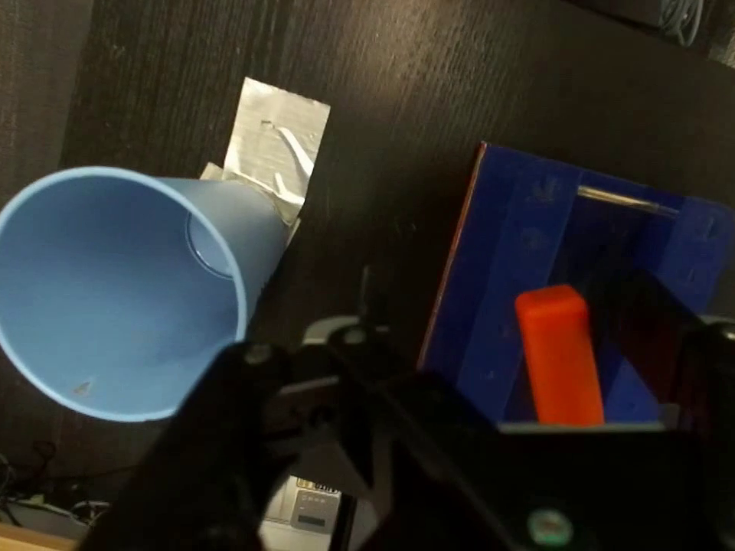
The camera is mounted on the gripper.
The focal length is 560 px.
Q1. I'm trying to figure out if the spot at <468, 441> or the spot at <277, 282> is closer to the camera. Which? Format: JSON
A1. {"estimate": "spot at <468, 441>"}

Q2. Verify: the spot at <354, 56> has smaller depth from the camera than the spot at <171, 386>. Format: JSON
A2. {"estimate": false}

Q3. Please tell me the depth of the spot at <316, 69> as seen from the camera. (in millimeters) No need to be exact. Format: JSON
A3. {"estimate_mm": 297}

